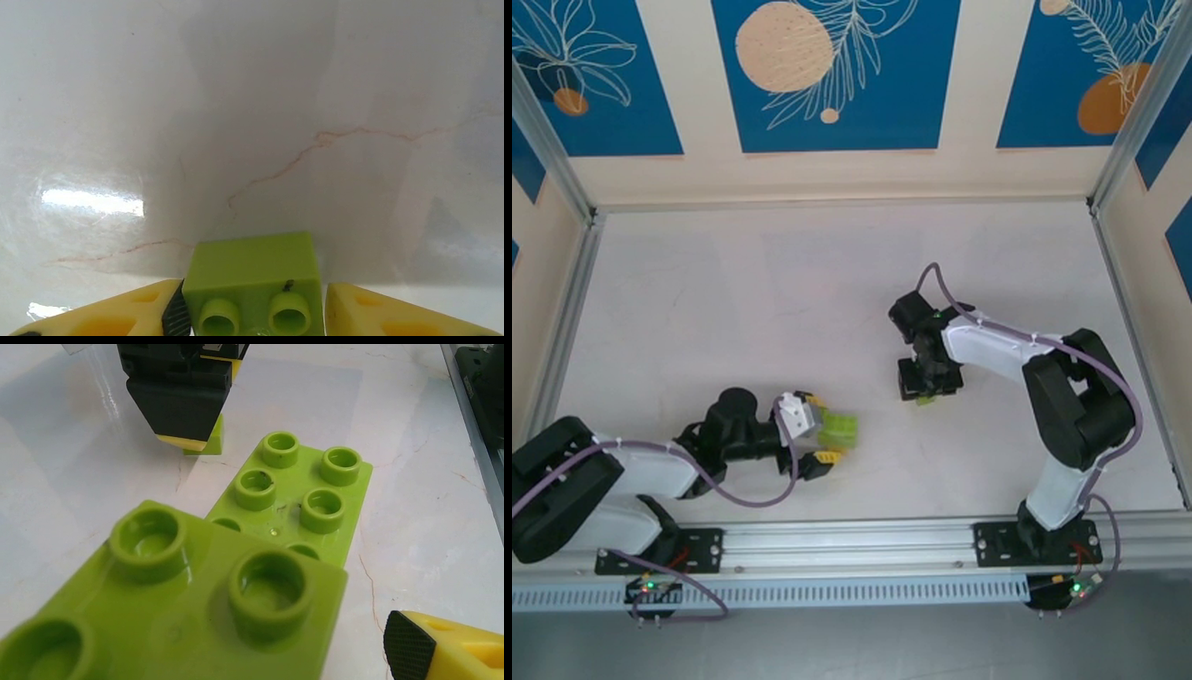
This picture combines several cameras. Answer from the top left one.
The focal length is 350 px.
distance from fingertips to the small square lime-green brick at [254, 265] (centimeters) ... 1.5
